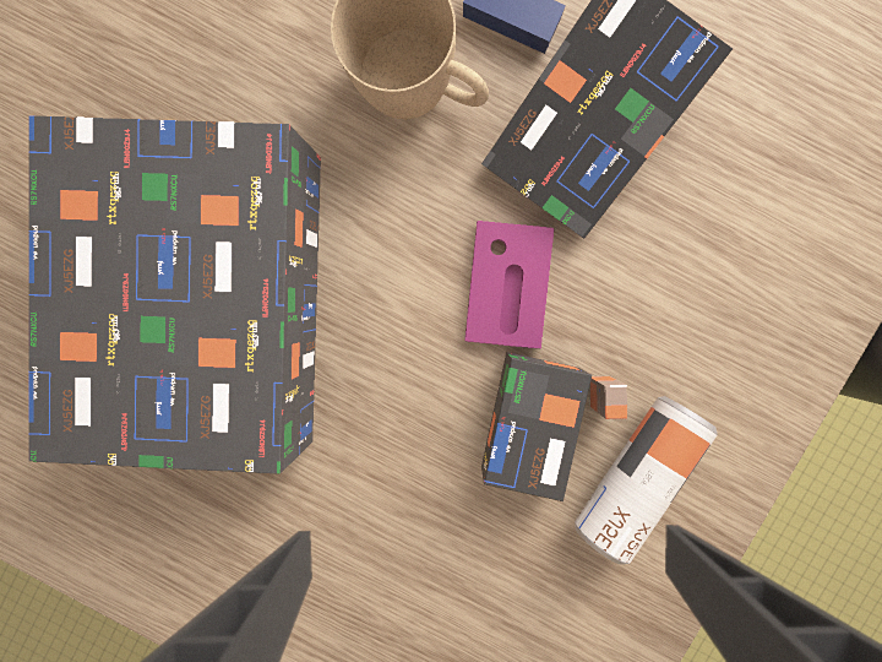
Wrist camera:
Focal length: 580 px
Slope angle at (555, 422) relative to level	0°
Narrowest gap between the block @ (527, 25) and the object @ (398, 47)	2.8 cm
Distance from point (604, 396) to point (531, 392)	5.7 cm
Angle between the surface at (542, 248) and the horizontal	0°
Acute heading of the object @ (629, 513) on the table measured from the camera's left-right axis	58°
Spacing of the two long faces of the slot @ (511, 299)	1.6 cm
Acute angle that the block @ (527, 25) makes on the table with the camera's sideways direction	24°
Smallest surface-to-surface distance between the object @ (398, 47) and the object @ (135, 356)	5.5 cm
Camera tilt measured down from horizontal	86°
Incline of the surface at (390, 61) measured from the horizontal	0°
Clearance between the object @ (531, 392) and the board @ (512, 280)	0.6 cm
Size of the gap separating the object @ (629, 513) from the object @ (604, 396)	2.2 cm
